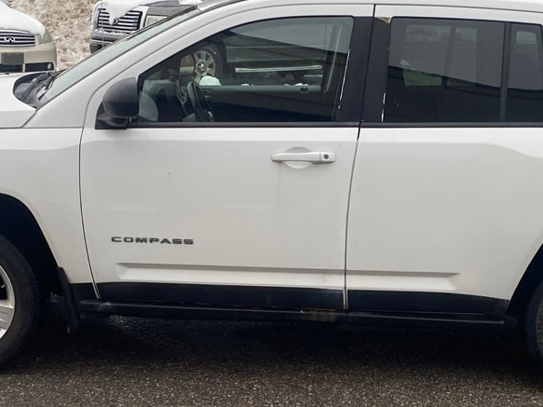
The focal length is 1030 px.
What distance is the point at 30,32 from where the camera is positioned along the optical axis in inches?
625

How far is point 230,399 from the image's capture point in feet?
15.7

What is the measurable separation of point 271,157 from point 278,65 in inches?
18.0

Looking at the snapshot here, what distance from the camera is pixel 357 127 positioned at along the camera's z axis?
15.4 ft

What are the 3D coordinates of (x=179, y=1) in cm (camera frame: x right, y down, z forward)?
(-149, -328, 1714)

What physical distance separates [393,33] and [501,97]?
0.58 meters

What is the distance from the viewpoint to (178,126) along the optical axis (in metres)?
4.77

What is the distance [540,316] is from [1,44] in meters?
12.3

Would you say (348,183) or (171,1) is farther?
(171,1)

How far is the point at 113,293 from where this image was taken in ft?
16.1

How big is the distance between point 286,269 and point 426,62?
1.15 m

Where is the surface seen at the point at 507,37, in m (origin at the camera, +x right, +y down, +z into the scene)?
(1.09, -0.76, 4.75)

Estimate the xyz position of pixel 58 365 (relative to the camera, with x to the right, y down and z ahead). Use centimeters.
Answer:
(-107, 81, 518)

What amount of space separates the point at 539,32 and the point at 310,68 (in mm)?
1074

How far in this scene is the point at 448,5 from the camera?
15.8ft

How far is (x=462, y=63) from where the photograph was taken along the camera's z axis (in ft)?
15.6

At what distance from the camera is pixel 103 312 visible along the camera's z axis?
4942 millimetres

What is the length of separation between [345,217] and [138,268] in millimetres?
1001

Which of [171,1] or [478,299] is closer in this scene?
[478,299]

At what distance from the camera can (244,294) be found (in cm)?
482
